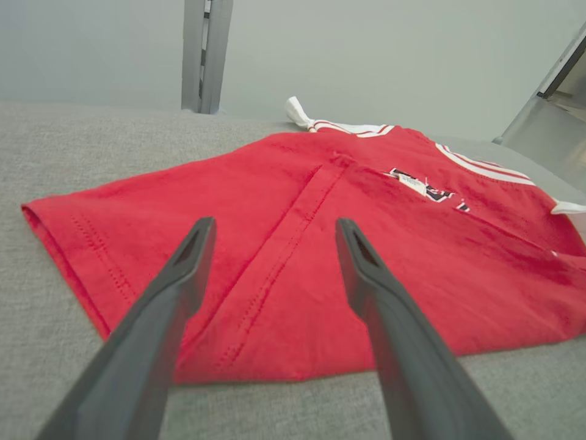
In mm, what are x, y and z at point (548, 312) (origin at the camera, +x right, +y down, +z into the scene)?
(165, 60, 200)

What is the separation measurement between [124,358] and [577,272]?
29.6 centimetres

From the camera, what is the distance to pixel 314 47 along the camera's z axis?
57.4 cm

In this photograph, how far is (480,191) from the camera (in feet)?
0.94

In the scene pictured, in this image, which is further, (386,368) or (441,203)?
(441,203)

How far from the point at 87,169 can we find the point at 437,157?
0.33 metres

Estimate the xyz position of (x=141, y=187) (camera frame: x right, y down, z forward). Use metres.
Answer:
(-0.098, -0.021, 0.184)

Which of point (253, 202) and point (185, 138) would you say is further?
point (185, 138)

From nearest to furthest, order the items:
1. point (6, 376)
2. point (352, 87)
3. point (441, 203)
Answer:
point (6, 376) → point (441, 203) → point (352, 87)

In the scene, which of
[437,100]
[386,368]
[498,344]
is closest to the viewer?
[386,368]

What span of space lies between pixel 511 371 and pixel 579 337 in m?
0.09

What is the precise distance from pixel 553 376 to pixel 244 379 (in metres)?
0.18

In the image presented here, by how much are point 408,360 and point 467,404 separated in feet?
0.04

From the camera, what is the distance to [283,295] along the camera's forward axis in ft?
0.51

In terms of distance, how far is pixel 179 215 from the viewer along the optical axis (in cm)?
17.7

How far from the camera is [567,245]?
26.5 cm

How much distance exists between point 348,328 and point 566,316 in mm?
157

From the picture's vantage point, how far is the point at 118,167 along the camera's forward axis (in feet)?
0.66

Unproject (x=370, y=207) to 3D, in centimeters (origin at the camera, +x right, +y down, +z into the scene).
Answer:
(5.9, -1.0, 23.0)

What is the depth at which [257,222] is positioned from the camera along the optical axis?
19.1cm

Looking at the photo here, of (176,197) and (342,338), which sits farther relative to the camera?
(176,197)

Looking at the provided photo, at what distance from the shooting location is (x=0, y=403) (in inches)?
3.80

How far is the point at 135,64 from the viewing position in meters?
0.48
